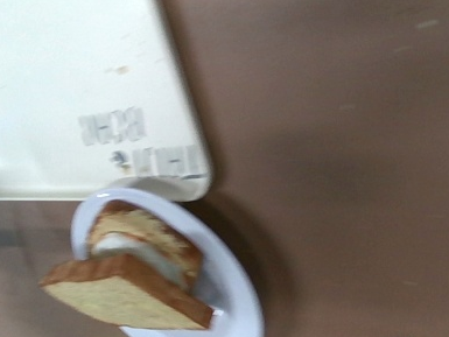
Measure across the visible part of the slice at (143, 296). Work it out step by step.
Physical size: about 15.8 cm
Endpoints: (55, 267), (210, 319)
Size in the image = sqrt((210 - 55)^2 + (319 - 267)^2) = 163 px
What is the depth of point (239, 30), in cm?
31.4
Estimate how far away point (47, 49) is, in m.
0.401
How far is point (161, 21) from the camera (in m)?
0.333
